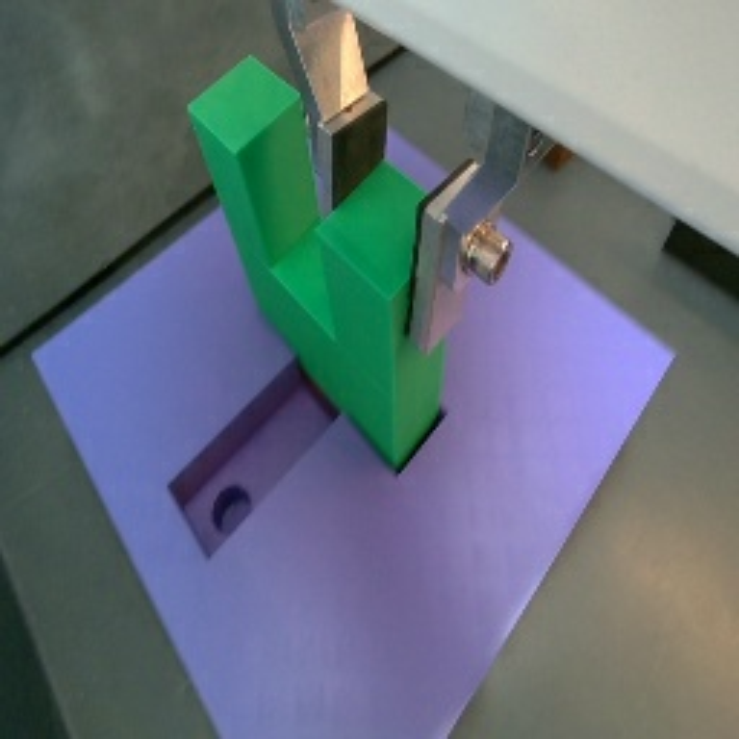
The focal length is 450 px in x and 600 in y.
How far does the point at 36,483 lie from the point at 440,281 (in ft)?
0.85

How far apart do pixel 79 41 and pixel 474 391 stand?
315mm

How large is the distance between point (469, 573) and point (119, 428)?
0.16 m

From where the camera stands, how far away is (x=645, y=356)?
0.716ft

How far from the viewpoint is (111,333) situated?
0.768 feet

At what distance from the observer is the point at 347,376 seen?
0.18 meters

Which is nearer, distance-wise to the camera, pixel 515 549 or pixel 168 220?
pixel 515 549

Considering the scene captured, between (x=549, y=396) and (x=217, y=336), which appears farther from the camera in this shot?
(x=217, y=336)

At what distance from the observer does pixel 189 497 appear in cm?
21.4

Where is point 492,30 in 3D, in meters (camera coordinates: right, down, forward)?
(0.020, -0.040, 0.069)

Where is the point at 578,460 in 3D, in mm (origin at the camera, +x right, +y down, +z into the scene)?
(95, 29, 197)

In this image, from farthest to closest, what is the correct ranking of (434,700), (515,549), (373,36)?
(373,36)
(515,549)
(434,700)

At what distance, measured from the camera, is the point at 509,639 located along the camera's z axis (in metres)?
0.22

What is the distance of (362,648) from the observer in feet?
0.55

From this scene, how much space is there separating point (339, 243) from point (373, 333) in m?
0.02

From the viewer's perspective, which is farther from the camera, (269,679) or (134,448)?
(134,448)

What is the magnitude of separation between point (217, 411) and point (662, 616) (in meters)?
0.23

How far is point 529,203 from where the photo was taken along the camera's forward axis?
1.132 ft

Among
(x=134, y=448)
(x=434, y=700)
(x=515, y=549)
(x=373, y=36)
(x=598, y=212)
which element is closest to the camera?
(x=434, y=700)

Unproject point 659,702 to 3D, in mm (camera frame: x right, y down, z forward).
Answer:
(136, 112, 203)

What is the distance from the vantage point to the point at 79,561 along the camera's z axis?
0.24 metres

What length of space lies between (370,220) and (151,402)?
0.451 feet

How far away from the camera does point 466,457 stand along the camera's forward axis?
0.655ft
